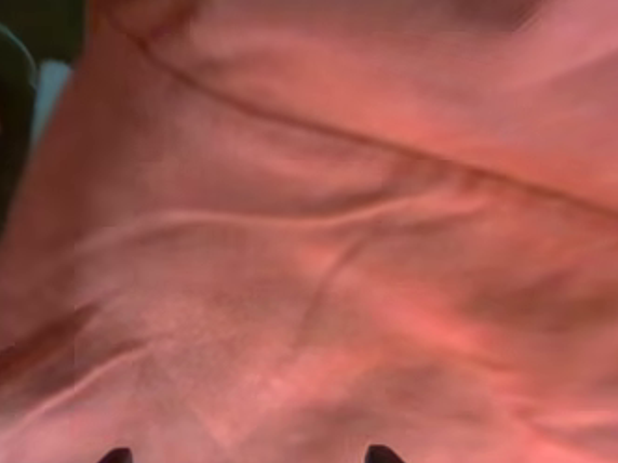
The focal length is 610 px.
[request] depth from camera for the point at [311, 119]
Answer in a sentence.
[reply] The z-distance from the camera to the point at [311, 119] is 12.7 cm.
[request] Could you estimate how far the point at [287, 12] is from the camera? Answer in a sentence.
[reply] In this image, the depth of the point at [287, 12] is roughly 11.9 cm.
[request] distance from camera to the point at [363, 188]? Answer in a sentence.
[reply] The photo places the point at [363, 188] at a depth of 13.0 cm.
[request] Find the distance between the point at [369, 408] and the camera. Answer in a sentence.
[reply] The point at [369, 408] appears at a camera distance of 13.6 cm.
